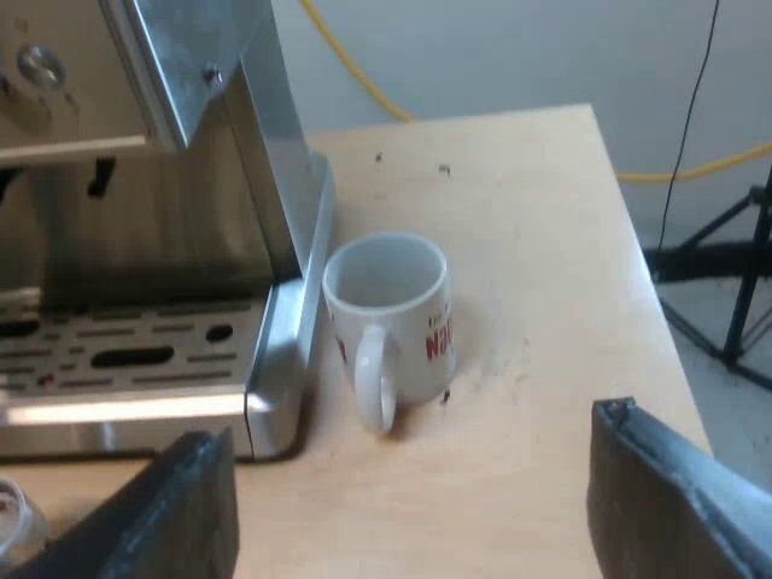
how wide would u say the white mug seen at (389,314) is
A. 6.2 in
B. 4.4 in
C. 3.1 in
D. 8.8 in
C. 3.1 in
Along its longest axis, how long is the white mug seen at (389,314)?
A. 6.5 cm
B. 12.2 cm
B. 12.2 cm
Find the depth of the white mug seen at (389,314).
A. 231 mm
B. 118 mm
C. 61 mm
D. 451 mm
D. 451 mm
